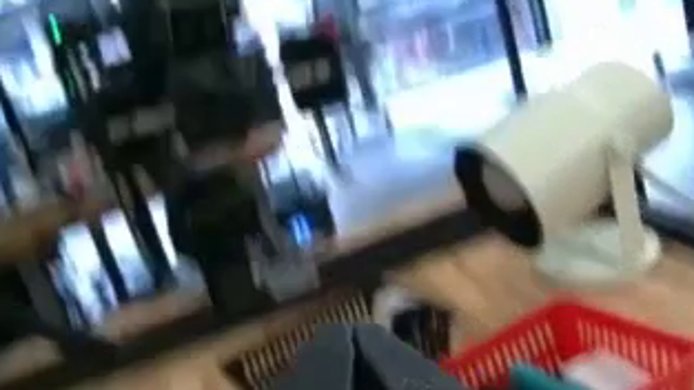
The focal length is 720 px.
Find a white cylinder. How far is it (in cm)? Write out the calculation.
Position in the image: (542, 151)
Edges: (496, 205), (656, 82)
Apparent size = √((656 − 496)² + (205 − 82)²) = 202 px
Real size ≈ 15.5 cm
Depth = focal length × real size / apparent size = 720 × 15.5 / 202 = 55.2 cm
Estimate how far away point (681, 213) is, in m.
0.611
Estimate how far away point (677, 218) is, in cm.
60.8
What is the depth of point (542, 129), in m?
0.555
